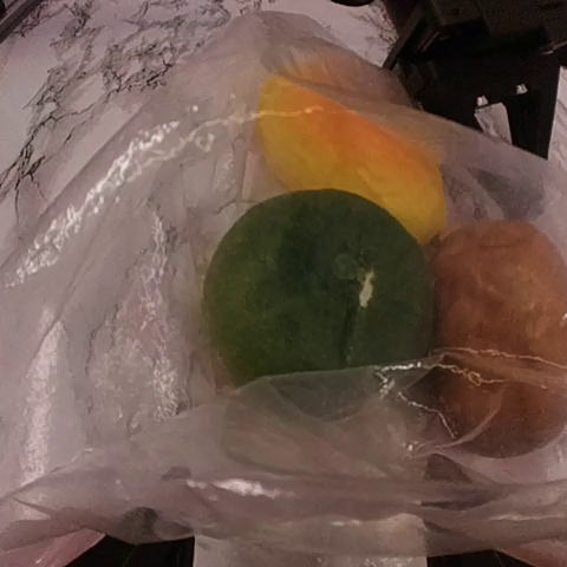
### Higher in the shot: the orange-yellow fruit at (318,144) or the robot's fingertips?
In the shot, the orange-yellow fruit at (318,144) appears higher than the robot's fingertips.

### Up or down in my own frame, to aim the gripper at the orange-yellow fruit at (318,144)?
The gripper should go up.

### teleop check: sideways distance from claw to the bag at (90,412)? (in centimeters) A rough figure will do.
Close to 8 centimeters to the left.

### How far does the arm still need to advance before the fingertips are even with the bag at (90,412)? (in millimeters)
Roughly 31 millimeters ahead of the tips.

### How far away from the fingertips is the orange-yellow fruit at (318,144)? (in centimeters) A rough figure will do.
Close to 11 centimeters.

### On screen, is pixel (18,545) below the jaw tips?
Yes.

